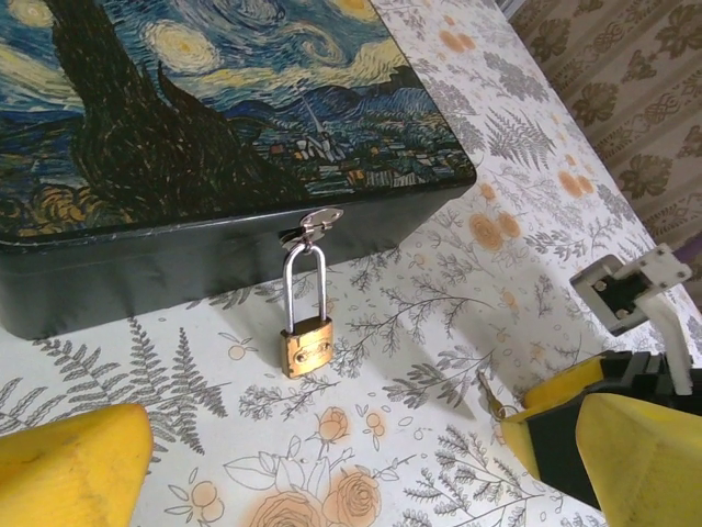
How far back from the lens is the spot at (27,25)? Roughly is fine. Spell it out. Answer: fifteen centimetres
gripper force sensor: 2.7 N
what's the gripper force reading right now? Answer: 2.7 N
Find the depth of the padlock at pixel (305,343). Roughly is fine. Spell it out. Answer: twenty-two centimetres
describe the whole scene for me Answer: A dark box with a swirling night-sky painting on its lid sits on a white surface printed with flowers and ferns, and a brass padlock hangs from its latch. A small key lies to the right, next to a yellow and black object, with a white and black mechanical part just above. Yellow gripper fingertips show at the bottom corners, and a brown patterned surface is visible at the top right.
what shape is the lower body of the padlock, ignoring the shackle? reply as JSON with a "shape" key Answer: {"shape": "rectangular"}
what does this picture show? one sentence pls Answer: A wrist camera view of a dark box with a Starry Night style lid and a brass padlock on its latch, resting on a floral-patterned surface.
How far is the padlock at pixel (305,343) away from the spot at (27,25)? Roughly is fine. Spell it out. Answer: seventeen centimetres
